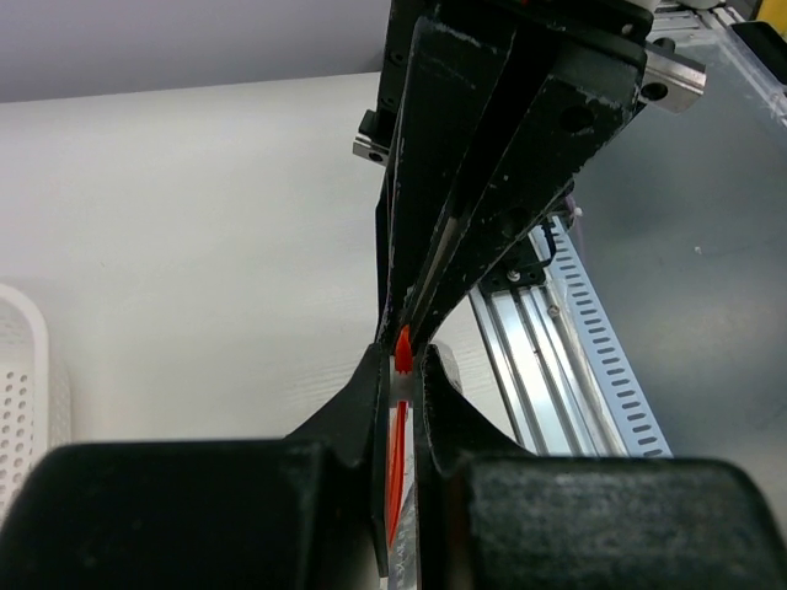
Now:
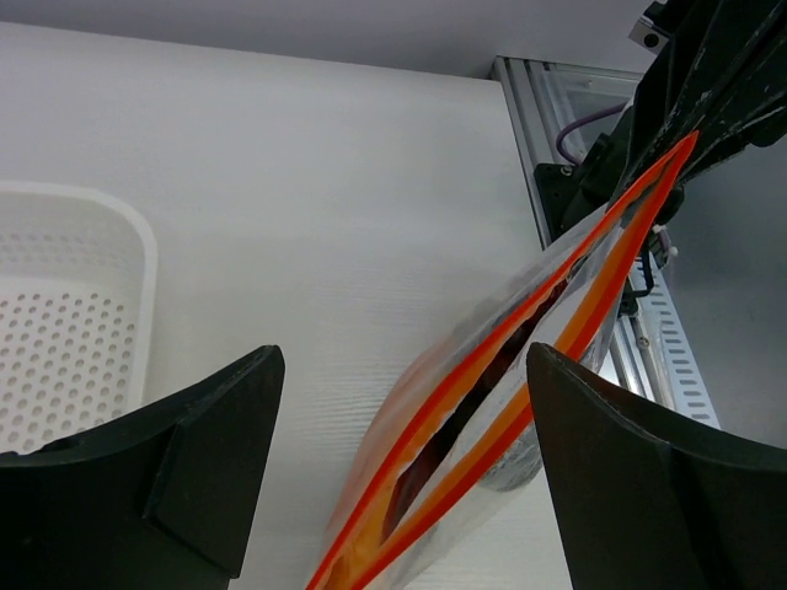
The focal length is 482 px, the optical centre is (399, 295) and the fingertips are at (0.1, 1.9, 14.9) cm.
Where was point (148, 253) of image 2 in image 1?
[34, 327]
